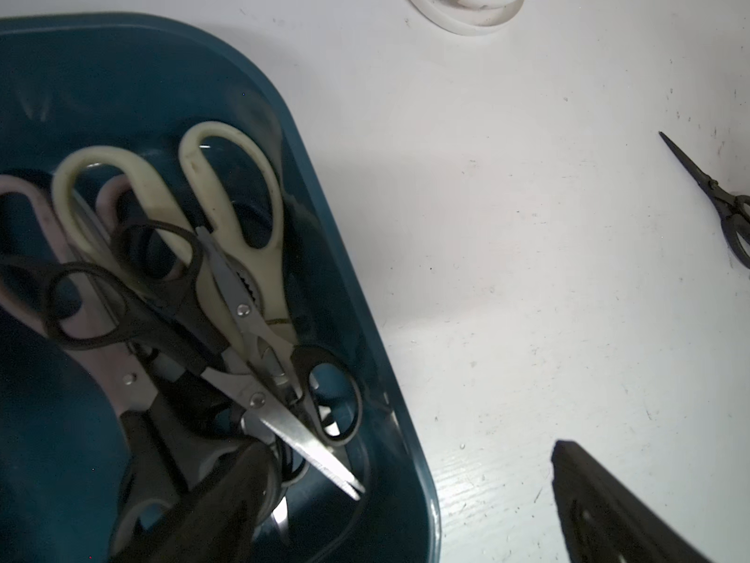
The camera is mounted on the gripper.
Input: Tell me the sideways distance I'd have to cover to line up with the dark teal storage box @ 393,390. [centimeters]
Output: left: 0.7
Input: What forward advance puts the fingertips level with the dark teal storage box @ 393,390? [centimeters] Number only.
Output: 3.2
